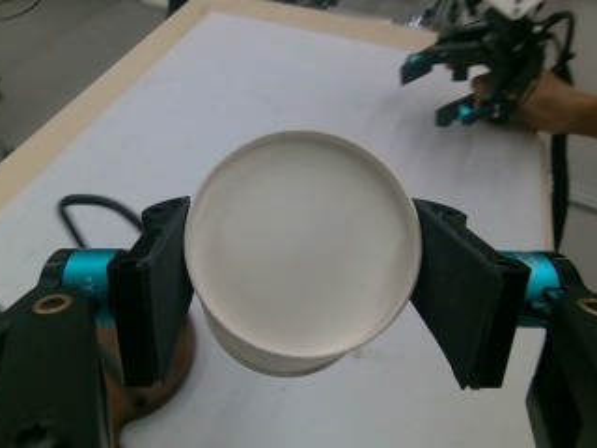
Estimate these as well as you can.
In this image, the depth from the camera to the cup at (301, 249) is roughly 8.5 centimeters.
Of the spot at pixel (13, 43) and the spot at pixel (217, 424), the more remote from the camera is the spot at pixel (13, 43).
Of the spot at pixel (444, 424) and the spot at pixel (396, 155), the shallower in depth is the spot at pixel (444, 424).
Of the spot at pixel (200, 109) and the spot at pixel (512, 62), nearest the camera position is the spot at pixel (512, 62).
